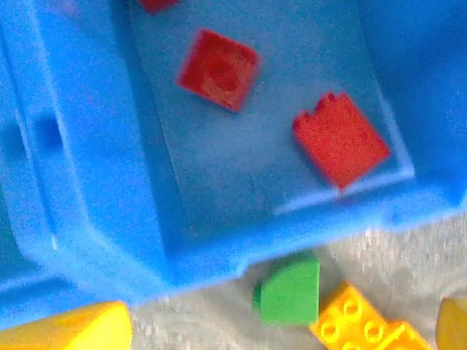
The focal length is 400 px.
**Question:** With the wrist camera held in place, toward which side should the red lego at pixel (337, 137) be moved to centre it horizontally in the image?
**Answer:** left

**Question:** hey, quick one: which side does the blue bin at pixel (144, 193) need to scoot toward to be centred horizontally in the picture?
**Answer:** right

**Question:** If the robot picked up the blue bin at pixel (144, 193), which way would it have to carry it in the image to reach the red lego at pixel (337, 137), down or up?
**Answer:** up

